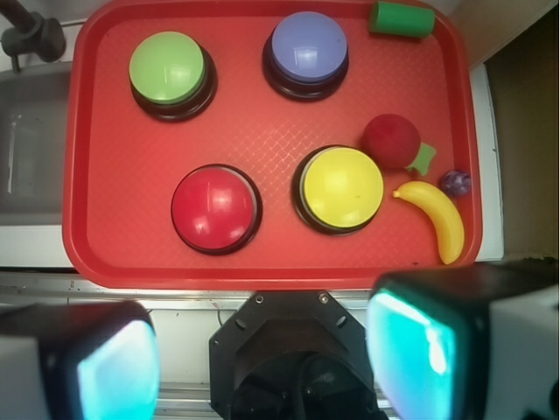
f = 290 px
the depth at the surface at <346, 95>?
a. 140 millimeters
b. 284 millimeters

b

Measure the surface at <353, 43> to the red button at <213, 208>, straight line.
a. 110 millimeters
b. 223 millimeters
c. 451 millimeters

b

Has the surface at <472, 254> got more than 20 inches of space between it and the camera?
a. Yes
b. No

b

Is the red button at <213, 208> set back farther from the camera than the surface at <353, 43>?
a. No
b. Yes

a

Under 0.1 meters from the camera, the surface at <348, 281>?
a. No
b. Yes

a

